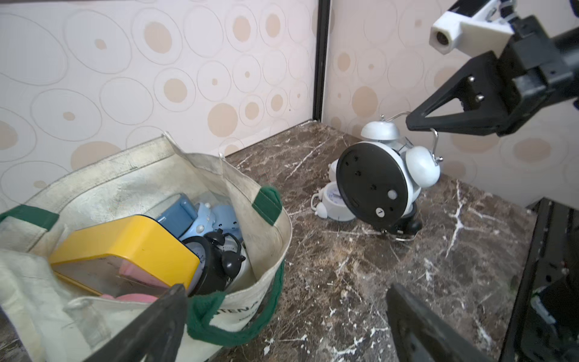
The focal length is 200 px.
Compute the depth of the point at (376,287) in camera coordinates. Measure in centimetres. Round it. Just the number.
35
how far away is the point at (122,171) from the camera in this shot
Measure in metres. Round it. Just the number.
0.31
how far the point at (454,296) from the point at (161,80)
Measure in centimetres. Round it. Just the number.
75
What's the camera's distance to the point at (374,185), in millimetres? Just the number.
263
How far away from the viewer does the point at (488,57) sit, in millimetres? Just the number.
197
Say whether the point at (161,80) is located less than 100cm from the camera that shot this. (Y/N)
Y
